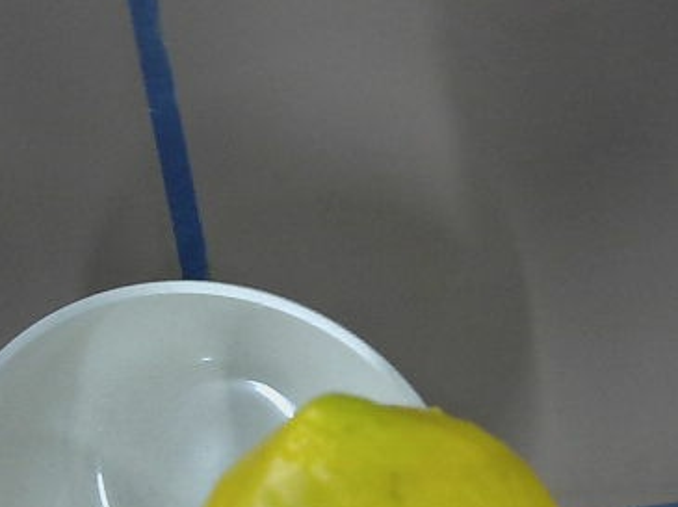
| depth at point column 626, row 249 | 286 mm |
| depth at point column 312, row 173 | 289 mm |
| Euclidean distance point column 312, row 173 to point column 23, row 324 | 116 mm |
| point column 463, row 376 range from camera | 294 mm |
